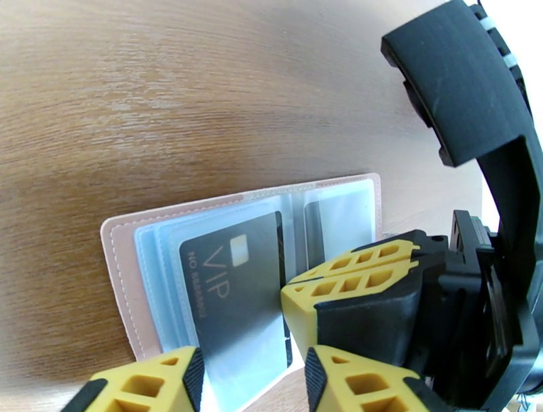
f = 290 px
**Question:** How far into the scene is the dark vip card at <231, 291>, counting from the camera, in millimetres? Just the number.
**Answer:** 115

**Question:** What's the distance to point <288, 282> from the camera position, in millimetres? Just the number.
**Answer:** 132

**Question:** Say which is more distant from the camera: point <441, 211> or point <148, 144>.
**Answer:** point <441, 211>

